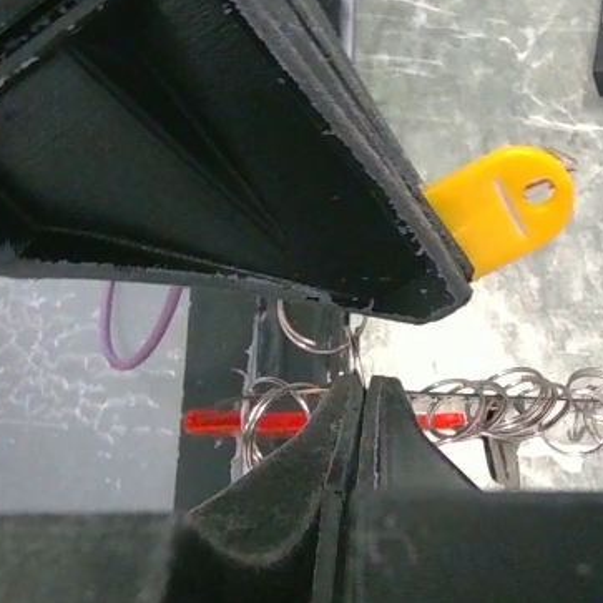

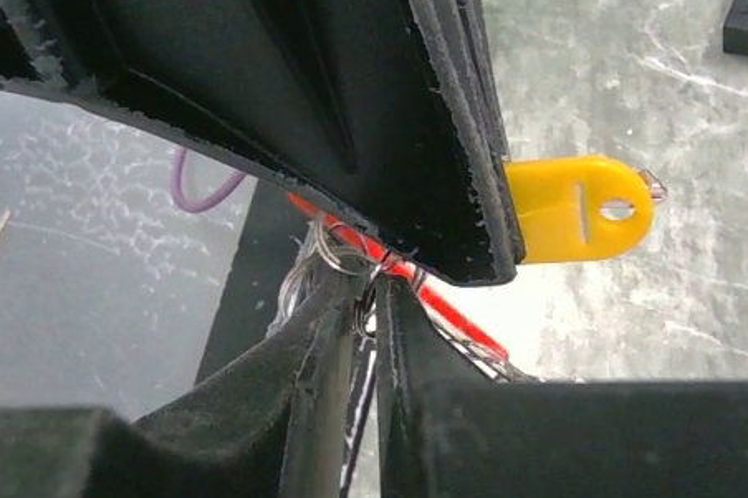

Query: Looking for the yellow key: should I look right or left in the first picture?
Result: Right
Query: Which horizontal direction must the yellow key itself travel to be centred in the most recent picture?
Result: Left
